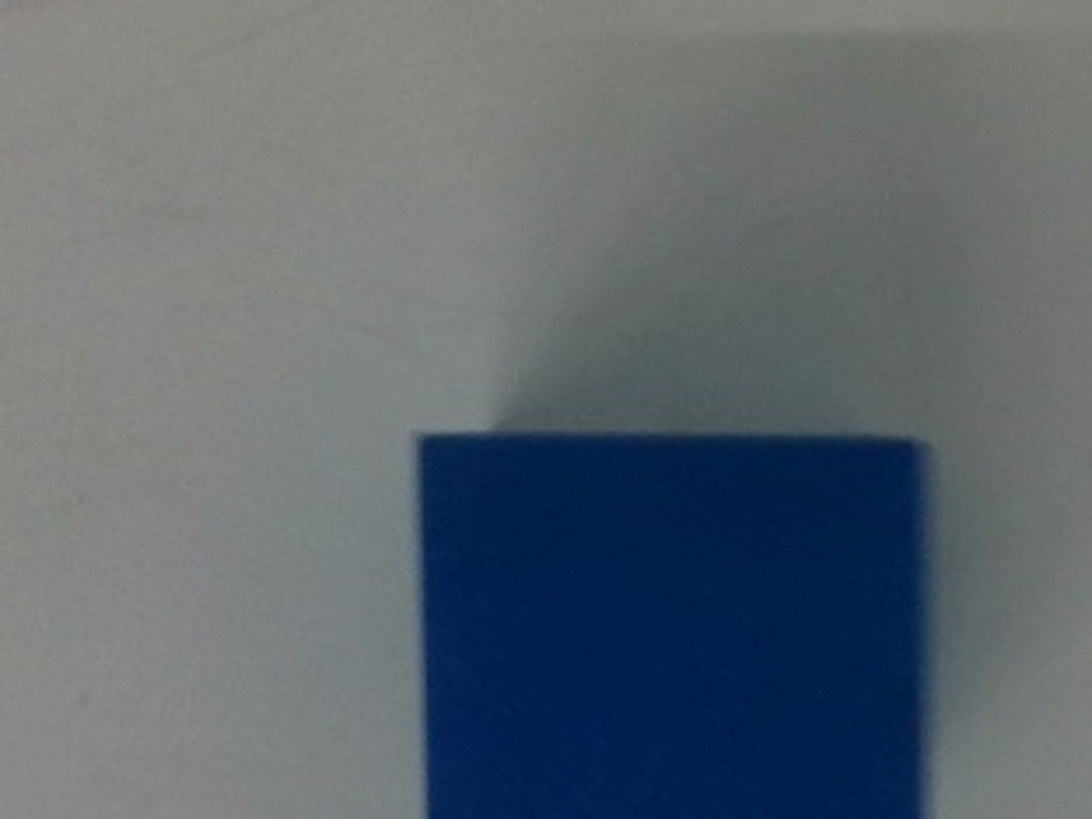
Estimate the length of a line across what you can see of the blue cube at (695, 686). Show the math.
Physical span ≈ 4.8 cm
Endpoints: (425, 686), (922, 686)
Span in pixels = 922 − 425 = 497 px
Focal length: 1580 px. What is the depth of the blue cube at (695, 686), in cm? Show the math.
Distance = focal length × physical span / span in pixels = 1580 × 4.8 / 497 = 15.3 cm
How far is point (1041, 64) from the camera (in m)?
0.202
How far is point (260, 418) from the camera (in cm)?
20.6
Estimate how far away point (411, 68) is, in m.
0.202
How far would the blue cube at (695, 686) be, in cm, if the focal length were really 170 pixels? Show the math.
Distance = focal length × physical span / span in pixels = 170 × 4.8 / 497 = 1.6 cm
